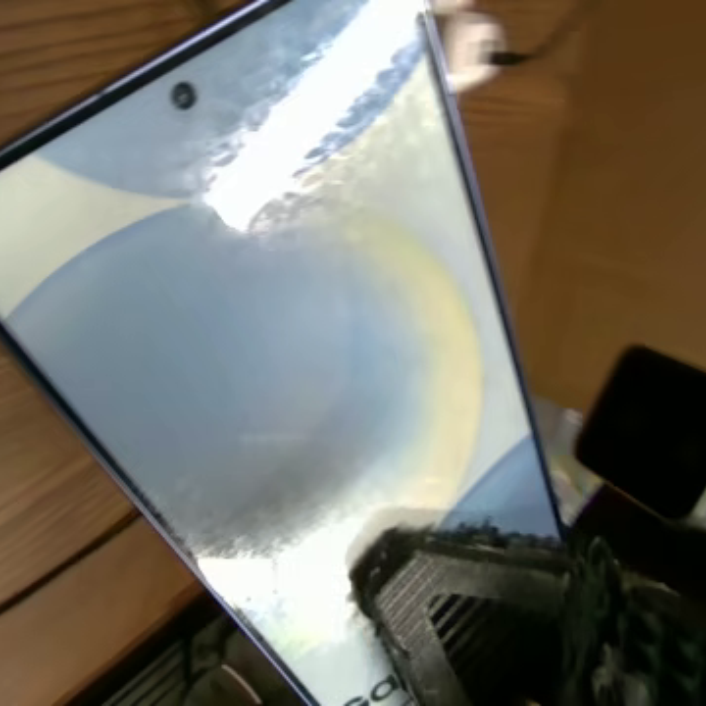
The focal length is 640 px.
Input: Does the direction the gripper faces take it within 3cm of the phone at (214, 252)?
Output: no
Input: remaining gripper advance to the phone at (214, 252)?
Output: 2.2cm
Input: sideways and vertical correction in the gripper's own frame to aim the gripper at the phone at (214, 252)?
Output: left 0.8cm and up 4.4cm
